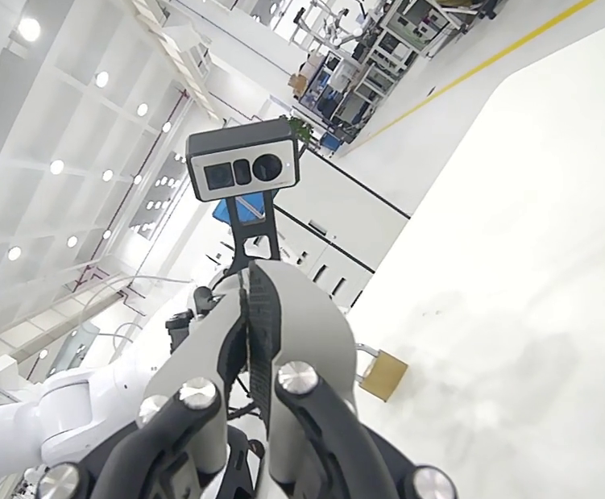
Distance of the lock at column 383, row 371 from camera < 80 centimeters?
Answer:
Yes
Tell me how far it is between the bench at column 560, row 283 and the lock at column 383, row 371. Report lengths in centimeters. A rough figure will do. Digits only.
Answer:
17
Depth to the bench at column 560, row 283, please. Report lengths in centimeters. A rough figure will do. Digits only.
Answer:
30
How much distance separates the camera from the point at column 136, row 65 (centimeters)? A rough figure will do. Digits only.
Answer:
519
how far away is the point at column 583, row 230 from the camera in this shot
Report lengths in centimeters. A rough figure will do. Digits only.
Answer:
31
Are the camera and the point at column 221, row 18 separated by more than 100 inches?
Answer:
Yes
